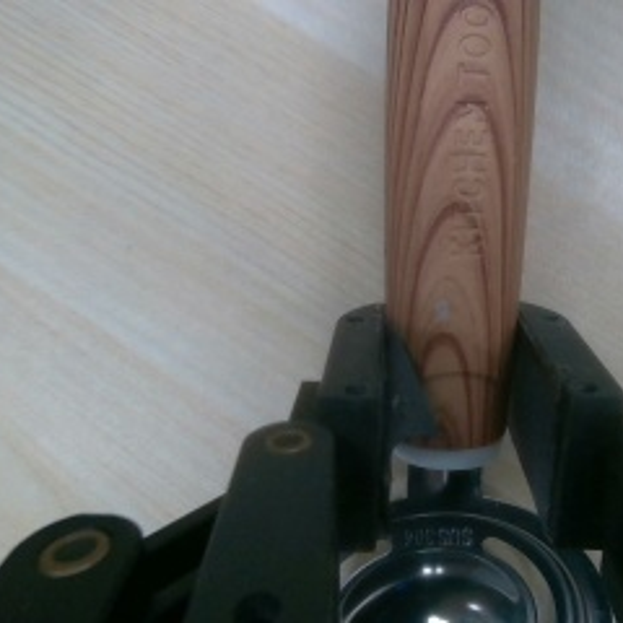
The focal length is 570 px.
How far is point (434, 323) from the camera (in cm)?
8.8
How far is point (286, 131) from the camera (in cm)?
12.3
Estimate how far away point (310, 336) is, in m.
0.128
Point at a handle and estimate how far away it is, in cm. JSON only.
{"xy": [463, 42], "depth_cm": 7.7}
